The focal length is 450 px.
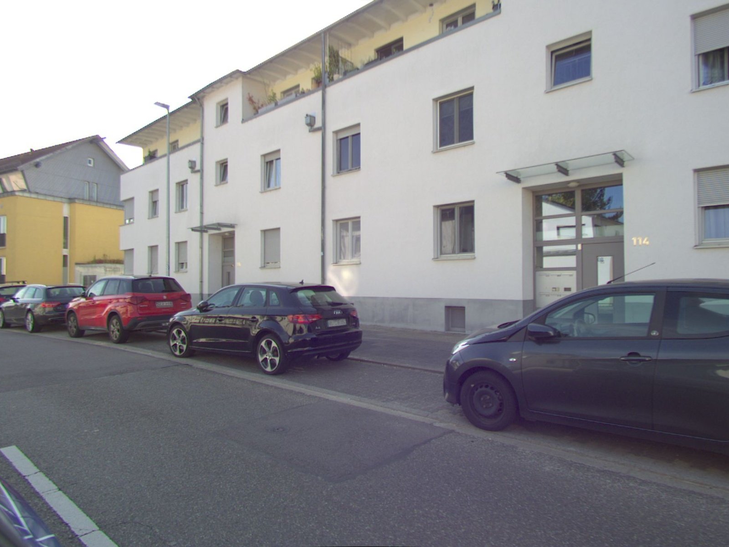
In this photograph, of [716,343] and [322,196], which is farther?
[322,196]

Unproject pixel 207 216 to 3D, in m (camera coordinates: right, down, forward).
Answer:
(-6.68, -2.35, 19.36)

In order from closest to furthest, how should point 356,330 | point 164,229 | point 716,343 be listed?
1. point 716,343
2. point 356,330
3. point 164,229

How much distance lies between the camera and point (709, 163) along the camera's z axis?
7971 mm

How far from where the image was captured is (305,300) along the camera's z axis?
7.07 m

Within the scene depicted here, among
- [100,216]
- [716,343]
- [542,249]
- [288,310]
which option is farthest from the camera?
[100,216]

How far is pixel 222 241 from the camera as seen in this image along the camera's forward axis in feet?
64.9

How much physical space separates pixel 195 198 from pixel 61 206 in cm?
2014

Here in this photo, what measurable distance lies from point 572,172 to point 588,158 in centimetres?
40

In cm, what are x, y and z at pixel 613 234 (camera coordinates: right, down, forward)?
(520, -78, 941)

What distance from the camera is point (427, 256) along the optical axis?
11801 millimetres

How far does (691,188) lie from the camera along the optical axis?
8.06 meters

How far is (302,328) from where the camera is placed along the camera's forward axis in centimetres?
686

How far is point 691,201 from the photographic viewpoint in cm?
804

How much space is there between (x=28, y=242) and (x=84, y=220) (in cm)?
395

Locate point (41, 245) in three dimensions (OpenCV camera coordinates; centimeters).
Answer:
(-2283, -190, 3232)

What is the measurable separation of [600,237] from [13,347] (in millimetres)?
13236

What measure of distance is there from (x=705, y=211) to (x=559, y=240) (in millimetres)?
2713

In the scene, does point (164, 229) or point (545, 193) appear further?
point (164, 229)

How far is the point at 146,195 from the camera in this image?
2354cm

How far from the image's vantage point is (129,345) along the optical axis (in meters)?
10.3

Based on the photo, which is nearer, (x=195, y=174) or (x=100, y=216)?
(x=195, y=174)

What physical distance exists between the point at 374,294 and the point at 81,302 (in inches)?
304
